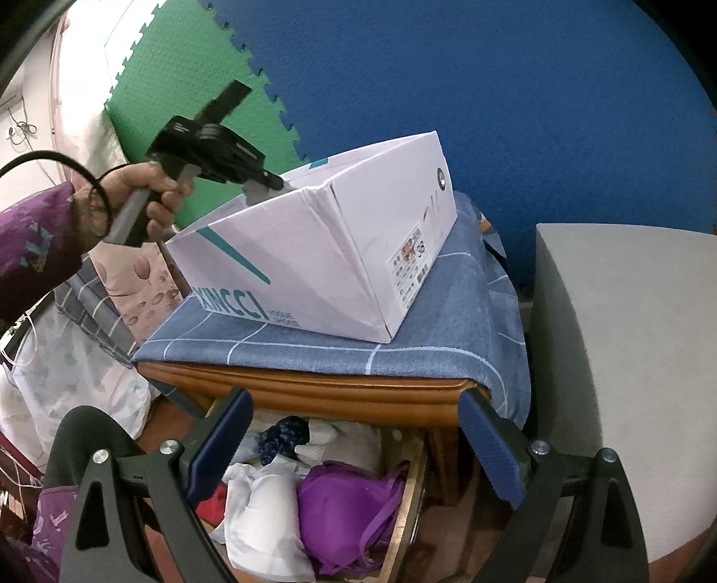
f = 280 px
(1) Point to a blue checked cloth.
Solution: (403, 332)
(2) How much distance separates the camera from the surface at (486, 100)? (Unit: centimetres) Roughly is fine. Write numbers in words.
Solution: Thirty-one centimetres.
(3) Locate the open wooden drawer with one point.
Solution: (405, 507)
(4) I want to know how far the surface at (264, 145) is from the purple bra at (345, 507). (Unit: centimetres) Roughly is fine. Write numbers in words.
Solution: Sixty-seven centimetres.
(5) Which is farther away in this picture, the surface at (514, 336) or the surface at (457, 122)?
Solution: The surface at (457, 122).
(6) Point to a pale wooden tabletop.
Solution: No pale wooden tabletop visible.
